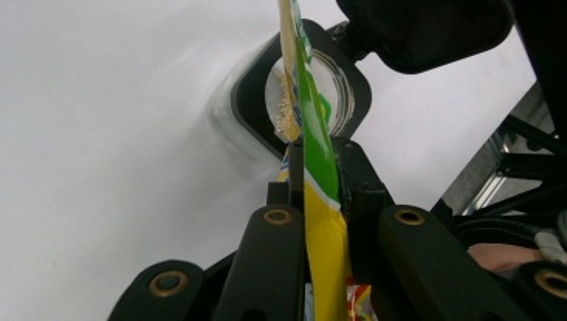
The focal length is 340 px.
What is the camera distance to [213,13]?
25.1 cm

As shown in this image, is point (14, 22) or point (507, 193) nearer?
point (14, 22)

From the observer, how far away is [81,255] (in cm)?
22.5

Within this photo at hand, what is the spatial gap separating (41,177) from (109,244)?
6.1 cm

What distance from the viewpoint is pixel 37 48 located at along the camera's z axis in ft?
0.685

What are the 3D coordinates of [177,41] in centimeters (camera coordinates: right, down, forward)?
(-7.6, -8.6, 24.2)

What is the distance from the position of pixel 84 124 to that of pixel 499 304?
241mm

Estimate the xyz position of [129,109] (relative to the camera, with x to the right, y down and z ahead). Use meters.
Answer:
(-0.106, -0.035, 0.232)

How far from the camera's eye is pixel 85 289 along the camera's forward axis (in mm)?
227

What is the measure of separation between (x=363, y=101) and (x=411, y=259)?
0.530ft

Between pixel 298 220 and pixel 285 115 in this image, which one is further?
pixel 285 115

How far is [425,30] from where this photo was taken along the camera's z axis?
175 mm

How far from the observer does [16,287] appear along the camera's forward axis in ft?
0.695

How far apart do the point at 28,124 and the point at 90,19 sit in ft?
0.255

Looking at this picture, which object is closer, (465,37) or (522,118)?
(465,37)

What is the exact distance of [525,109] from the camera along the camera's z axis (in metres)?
1.426

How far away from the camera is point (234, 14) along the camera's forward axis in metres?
0.258
